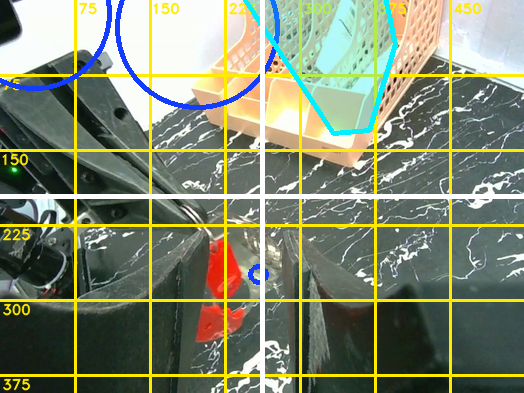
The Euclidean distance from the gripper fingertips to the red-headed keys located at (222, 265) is 3.7 cm.
